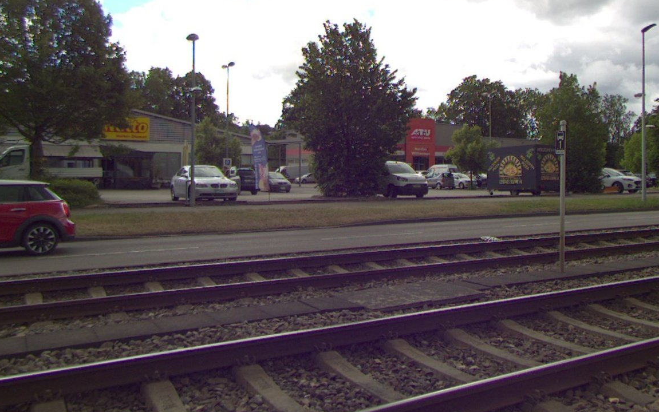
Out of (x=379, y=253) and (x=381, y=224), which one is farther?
(x=381, y=224)

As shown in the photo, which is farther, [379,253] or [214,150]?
[214,150]

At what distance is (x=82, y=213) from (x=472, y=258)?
311 inches

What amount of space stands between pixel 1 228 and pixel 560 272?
967 cm

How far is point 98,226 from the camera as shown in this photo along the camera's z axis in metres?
11.5

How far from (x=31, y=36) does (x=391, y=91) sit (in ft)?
46.0

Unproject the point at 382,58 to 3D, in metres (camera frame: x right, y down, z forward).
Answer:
(2.51, -6.68, 26.18)

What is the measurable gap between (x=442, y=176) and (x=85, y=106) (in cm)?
3596

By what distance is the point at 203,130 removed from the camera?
3980 centimetres

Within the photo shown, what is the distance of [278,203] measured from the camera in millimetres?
19263

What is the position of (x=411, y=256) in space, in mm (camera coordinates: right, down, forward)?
(1306, 768, 9057)

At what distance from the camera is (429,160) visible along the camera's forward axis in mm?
66754

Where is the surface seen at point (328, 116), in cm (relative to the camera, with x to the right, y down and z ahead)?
(-6, -378, 2450)

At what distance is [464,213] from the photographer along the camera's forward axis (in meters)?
20.3

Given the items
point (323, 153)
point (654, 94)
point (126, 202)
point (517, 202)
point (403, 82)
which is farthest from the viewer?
point (654, 94)

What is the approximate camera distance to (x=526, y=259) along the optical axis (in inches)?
335

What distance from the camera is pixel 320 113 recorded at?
2555cm

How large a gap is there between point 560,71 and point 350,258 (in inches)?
1236

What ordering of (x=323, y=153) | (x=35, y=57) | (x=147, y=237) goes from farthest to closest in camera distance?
(x=323, y=153), (x=35, y=57), (x=147, y=237)

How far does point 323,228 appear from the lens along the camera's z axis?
588 inches

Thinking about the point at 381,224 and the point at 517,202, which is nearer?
the point at 381,224

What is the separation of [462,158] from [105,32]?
3558 cm

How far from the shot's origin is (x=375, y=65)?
24.9 metres
